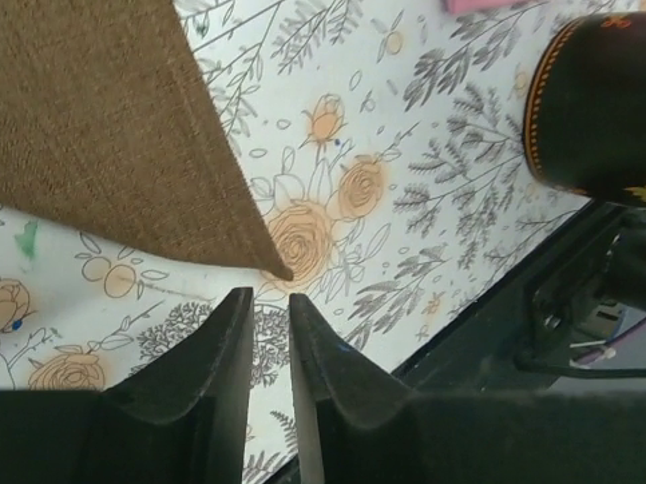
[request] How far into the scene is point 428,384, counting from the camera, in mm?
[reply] 326 millimeters, roughly.
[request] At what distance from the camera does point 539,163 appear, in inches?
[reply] I'd estimate 12.2 inches.
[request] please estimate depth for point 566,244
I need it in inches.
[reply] Around 14.9 inches.
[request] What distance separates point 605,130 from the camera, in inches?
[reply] Close to 10.8 inches.
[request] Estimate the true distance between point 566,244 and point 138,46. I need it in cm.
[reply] Straight line: 32.1 centimeters.
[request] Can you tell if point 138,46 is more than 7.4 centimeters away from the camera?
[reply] yes
